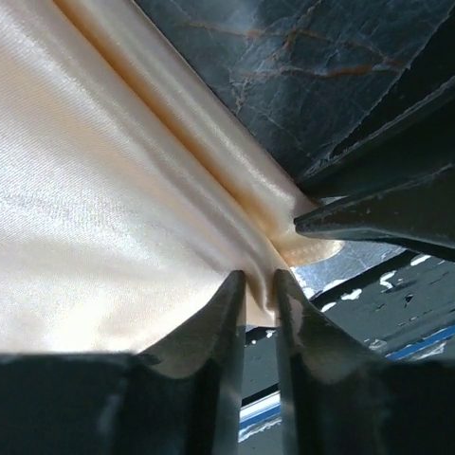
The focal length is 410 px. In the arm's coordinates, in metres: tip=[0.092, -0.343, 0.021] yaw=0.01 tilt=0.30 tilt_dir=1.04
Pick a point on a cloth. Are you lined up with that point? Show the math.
Cloth: at (72, 191)
Going straight down, the gripper lands at: (258, 279)
Error right in the picture ≈ -0.057 m
Error up in the picture ≈ 0.038 m
Picture right, in the arm's axes = (cos(yaw), sin(yaw)) = (cos(0.01), sin(0.01)) = (1.000, 0.010)
Picture up, in the arm's axes = (-sin(yaw), cos(yaw)) = (-0.010, 1.000)
Move = error right × picture right + error up × picture up = -0.057 × (1.000, 0.010) + 0.038 × (-0.010, 1.000) = (-0.057, 0.037) m
Target = tip + move = (0.092, -0.343) + (-0.057, 0.037) = (0.035, -0.306) m
Distance to move = √((-0.057)² + 0.037²) = 0.068 m
Lined up (within 0.02 m)? 0.068 ≥ 0.02, so no
